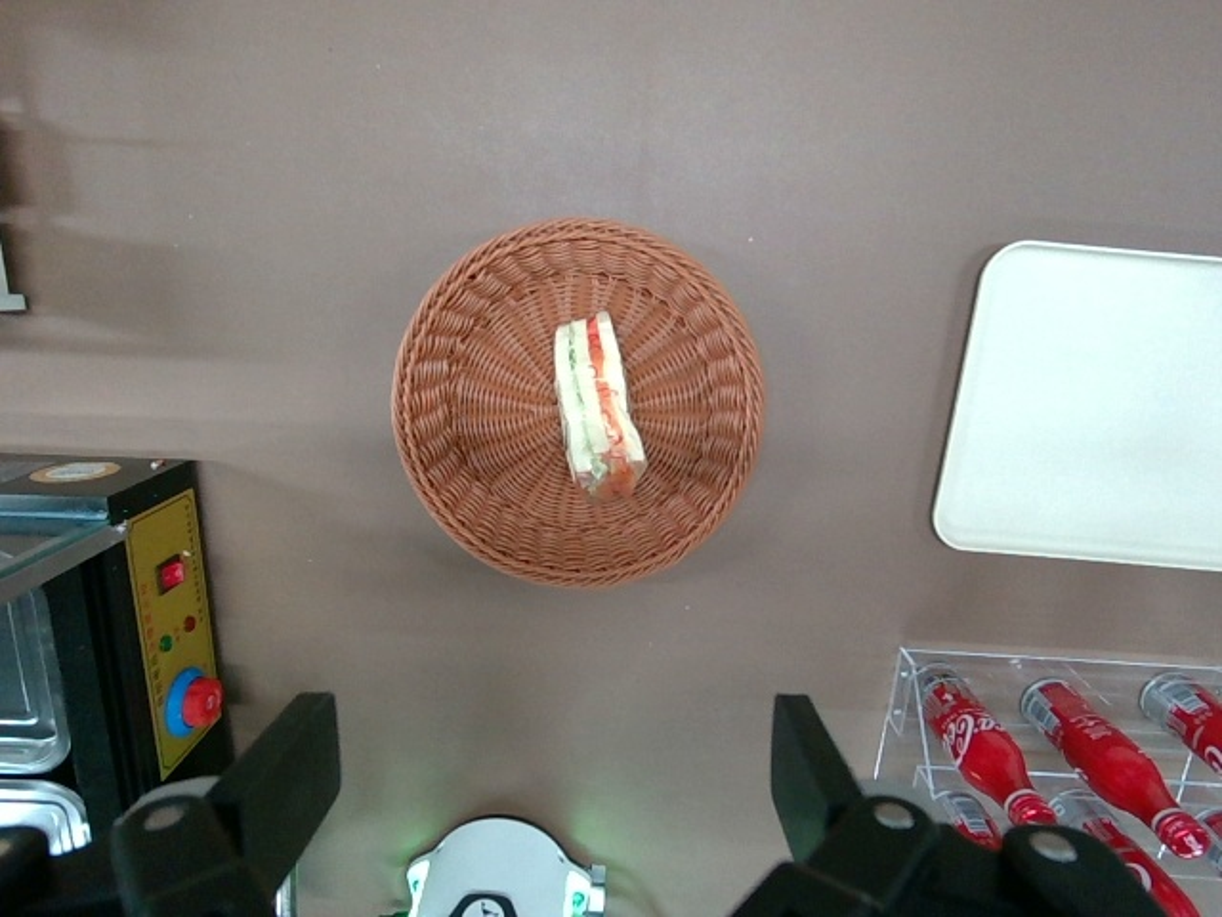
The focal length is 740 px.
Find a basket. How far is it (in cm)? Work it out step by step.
Position in the image: (461, 461)
Endpoints: (392, 403), (762, 403)
Apparent size = 762 - 392 = 370 px
Actual size ~ 29.3 cm
Distance from the camera = focal length * actual size / apparent size = 740 * 29.3 / 370 = 58.6 cm
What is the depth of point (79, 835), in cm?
57.8
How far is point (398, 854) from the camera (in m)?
0.76
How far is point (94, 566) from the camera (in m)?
0.54
